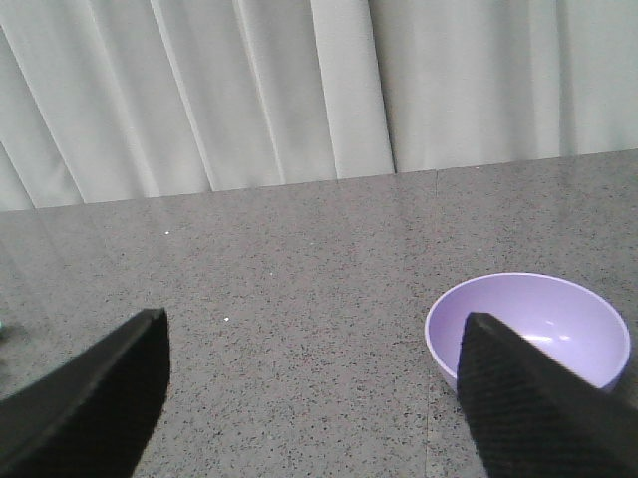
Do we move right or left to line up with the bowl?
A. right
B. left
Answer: A
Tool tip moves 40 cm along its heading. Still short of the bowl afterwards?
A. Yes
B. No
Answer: B
